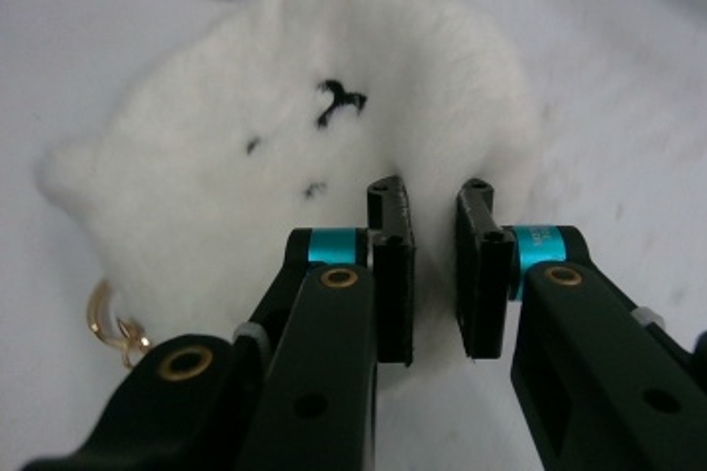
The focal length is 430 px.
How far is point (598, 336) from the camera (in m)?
0.06
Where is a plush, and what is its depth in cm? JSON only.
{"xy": [326, 95], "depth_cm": 16.1}
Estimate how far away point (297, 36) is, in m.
0.17
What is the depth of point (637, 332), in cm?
6.3
